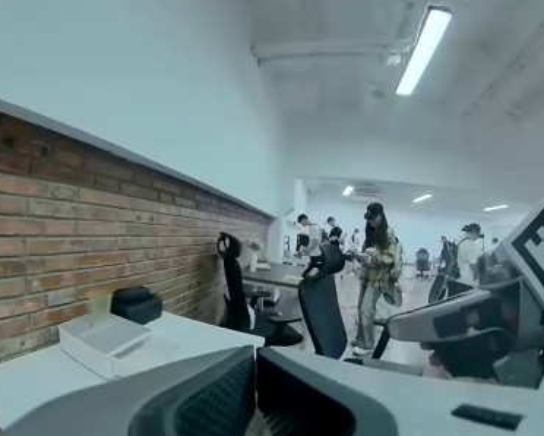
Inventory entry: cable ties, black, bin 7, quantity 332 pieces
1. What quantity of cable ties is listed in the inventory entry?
332 pieces
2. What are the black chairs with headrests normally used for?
Sitting at a desk
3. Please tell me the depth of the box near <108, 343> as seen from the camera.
0.45 m
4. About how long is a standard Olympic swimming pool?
50 metres
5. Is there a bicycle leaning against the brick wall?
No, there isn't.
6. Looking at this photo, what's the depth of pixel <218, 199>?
1.65 m
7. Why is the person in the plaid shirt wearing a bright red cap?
The cap that person is wearing is dark, not bright red.
